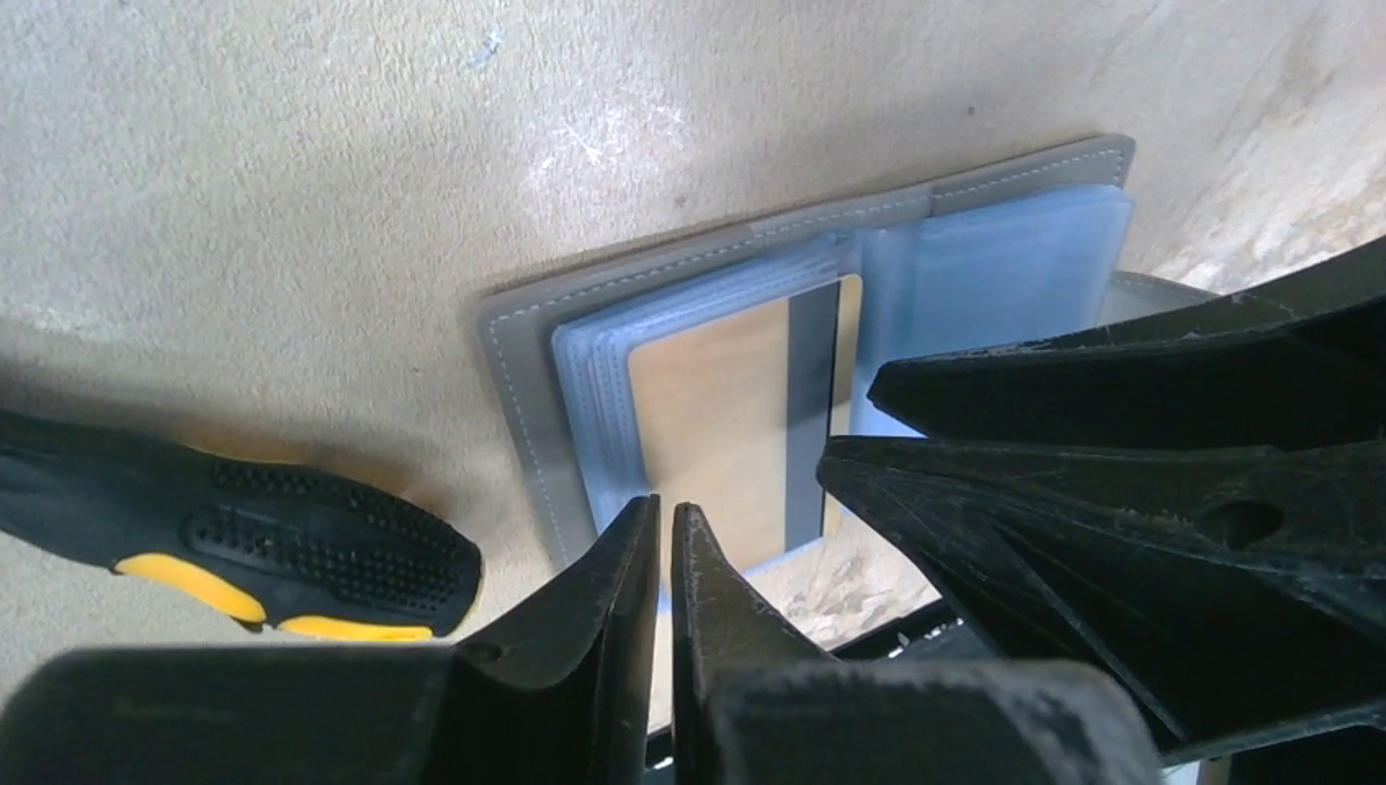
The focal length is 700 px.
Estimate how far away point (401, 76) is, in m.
0.106
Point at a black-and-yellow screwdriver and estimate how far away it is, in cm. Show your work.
Position in the image: (309, 555)
Edge pixels: (218, 608), (246, 462)
Span in the image = sqrt((246 - 218)^2 + (608 - 462)^2) = 149 px
Actual span: about 2.5 cm
Depth = focal length * actual span / span in the image = 700 * 2.5 / 149 = 11.7 cm
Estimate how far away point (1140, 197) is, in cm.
19.0
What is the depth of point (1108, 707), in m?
0.032
